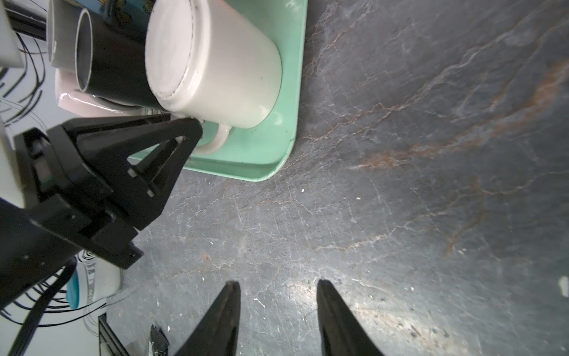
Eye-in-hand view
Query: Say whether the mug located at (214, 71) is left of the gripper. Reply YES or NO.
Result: YES
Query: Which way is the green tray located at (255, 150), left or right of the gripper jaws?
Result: Aligning the TCP with the green tray located at (255, 150) requires a shift to the left.
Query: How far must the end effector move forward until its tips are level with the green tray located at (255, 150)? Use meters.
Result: Along the gripper's pointing direction, the green tray located at (255, 150) lies ahead of the fingertips by 0.128 m.
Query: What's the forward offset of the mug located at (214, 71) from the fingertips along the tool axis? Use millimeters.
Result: Moving straight along its axis, the tool tip reaches the level of the mug located at (214, 71) after 84 mm.
